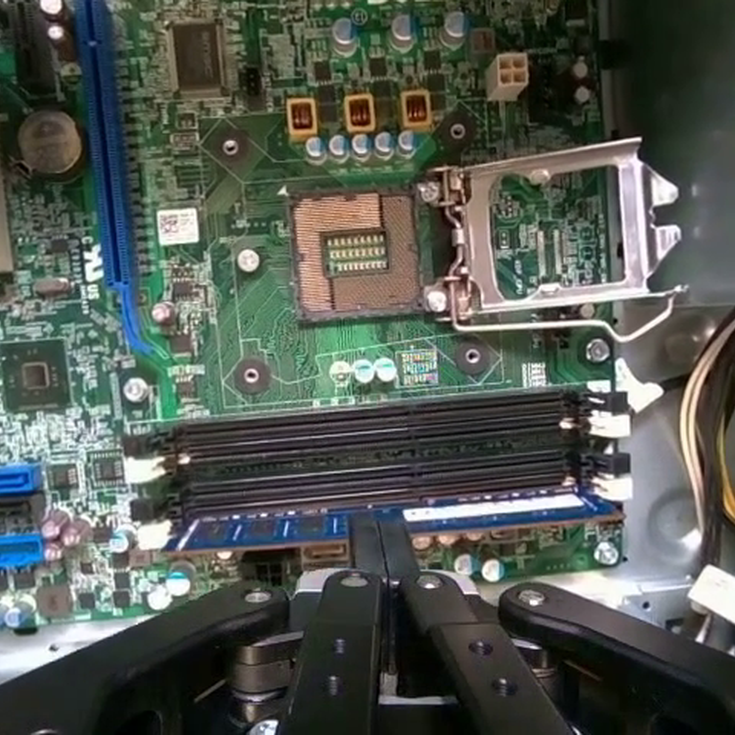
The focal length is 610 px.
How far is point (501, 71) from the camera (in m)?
0.186
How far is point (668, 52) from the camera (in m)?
0.177
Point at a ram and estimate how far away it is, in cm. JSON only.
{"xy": [322, 525], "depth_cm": 18.8}
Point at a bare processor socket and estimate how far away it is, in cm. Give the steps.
Position in the image: (357, 253)
Edges: (351, 193), (360, 315)
Apparent span = √((360 − 351)² + (315 − 193)²) = 122 px
Actual span ≈ 4.0 cm
Distance = focal length × actual span ÷ apparent span = 610 × 4.0 ÷ 122 = 20.0 cm
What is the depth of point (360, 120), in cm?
19.1
